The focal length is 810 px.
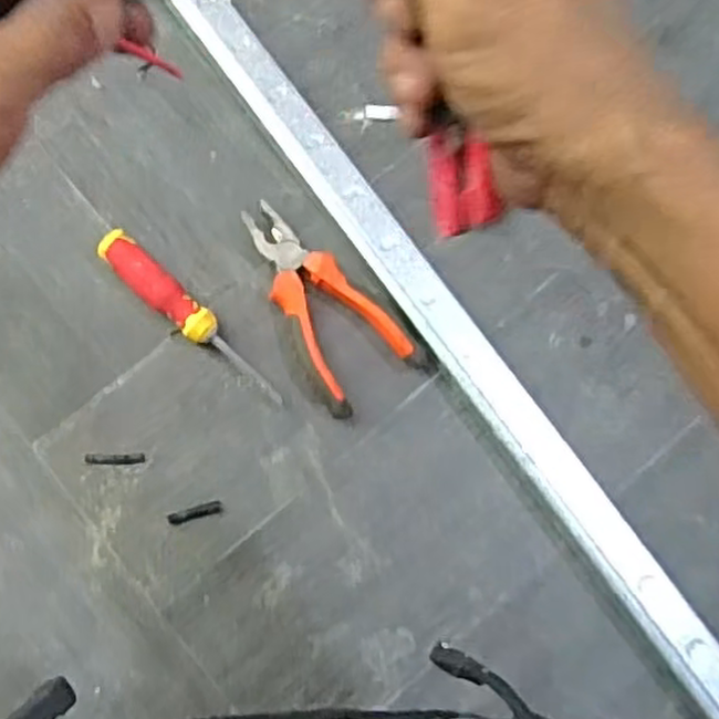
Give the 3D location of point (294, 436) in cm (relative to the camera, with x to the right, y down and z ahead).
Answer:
(-5.5, 5.9, 61.4)

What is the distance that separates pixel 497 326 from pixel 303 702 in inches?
12.54

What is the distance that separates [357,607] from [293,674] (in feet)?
0.218

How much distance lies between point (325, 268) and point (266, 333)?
6.7 cm

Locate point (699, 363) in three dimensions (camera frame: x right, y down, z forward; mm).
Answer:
(102, 2, 289)

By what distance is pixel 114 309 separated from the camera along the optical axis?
0.595 metres

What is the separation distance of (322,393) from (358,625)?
17.0cm

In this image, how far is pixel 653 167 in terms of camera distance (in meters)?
0.261

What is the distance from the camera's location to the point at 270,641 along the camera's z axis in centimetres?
58.2

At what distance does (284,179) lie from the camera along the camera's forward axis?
2.152ft

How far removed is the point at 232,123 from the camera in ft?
2.159

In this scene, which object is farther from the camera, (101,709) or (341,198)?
(341,198)

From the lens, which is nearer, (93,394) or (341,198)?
(93,394)

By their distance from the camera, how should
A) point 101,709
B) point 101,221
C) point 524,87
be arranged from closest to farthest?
point 524,87
point 101,709
point 101,221

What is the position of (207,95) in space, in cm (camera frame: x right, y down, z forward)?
(-13.0, -21.8, 65.8)

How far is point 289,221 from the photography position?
64.5 centimetres

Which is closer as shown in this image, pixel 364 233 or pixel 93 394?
pixel 93 394

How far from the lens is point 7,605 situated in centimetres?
53.2

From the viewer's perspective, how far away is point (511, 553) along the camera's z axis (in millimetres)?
641

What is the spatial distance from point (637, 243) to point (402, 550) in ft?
1.276

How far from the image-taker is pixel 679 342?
11.44 inches

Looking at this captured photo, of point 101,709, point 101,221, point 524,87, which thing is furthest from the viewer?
point 101,221

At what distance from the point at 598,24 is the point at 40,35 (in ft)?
0.527
